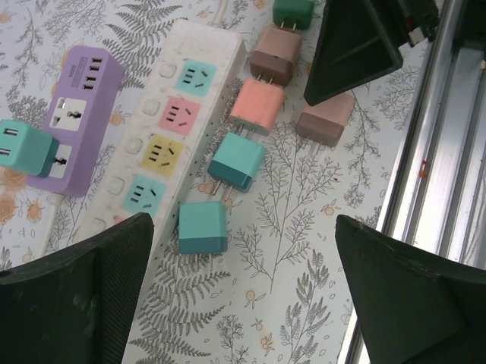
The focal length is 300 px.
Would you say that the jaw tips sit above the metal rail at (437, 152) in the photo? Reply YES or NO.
NO
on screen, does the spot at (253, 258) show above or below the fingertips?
below
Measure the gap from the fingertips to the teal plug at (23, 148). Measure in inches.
8.6 inches
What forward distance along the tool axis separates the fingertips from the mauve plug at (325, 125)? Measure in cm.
13.3 centimetres
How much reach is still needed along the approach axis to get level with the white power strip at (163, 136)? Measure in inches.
5.2 inches
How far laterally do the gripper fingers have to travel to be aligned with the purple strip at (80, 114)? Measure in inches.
6.7 inches to the left
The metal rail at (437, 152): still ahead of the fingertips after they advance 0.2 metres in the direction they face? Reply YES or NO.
NO
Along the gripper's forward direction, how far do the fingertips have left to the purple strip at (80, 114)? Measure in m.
0.167 metres
